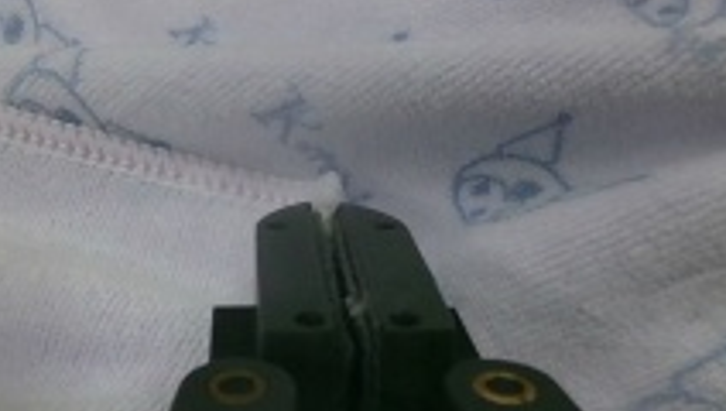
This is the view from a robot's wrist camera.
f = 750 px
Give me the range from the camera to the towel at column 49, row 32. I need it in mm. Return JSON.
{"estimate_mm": 150}
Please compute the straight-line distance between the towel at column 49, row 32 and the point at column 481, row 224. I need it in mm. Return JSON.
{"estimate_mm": 100}
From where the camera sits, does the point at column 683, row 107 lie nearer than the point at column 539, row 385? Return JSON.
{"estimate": false}
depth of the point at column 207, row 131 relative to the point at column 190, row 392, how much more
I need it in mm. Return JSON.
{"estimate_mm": 60}
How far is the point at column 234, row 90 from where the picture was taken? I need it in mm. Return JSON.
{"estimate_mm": 124}
